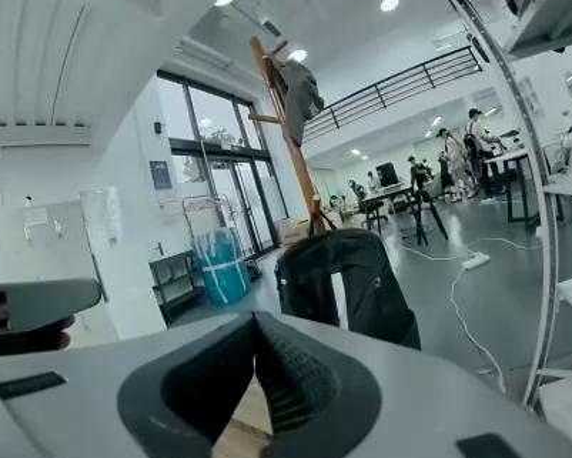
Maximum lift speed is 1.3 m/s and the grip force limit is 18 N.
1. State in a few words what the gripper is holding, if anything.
Nothing visible
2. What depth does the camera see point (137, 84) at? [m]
1.42m
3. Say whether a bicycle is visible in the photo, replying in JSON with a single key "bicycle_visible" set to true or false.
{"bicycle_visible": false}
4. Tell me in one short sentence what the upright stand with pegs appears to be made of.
It appears to be made of wood.
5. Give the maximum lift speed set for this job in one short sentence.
The maximum lift speed is 1.3 m/s.
